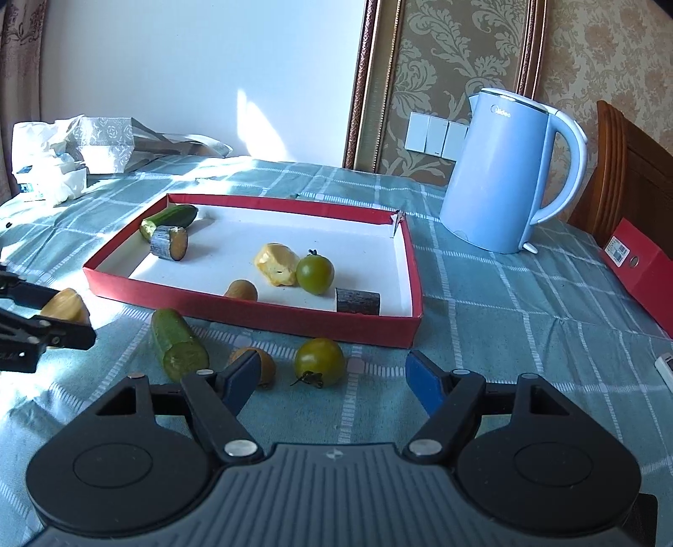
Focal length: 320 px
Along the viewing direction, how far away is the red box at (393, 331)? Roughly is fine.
roughly 24 cm
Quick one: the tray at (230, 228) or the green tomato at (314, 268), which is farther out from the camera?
the tray
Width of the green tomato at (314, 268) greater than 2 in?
no
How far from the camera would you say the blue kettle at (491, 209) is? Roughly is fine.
roughly 40 cm
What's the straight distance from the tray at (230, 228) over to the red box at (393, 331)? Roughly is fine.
roughly 25 cm
